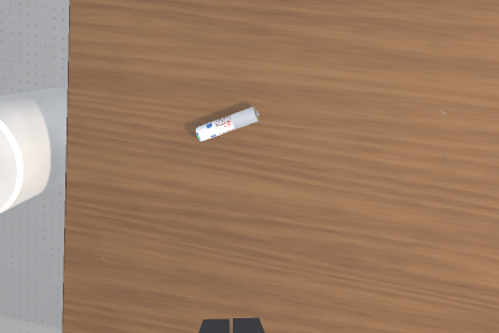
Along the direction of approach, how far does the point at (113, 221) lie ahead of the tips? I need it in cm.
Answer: 24.4 cm
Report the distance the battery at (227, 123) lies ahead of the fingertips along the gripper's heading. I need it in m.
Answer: 0.217 m
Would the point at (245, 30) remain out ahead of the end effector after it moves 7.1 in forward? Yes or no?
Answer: yes
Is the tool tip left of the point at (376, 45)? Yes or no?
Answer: yes
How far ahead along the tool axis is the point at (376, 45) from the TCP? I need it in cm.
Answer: 20.9 cm
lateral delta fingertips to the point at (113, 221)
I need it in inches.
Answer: left: 3.5 in
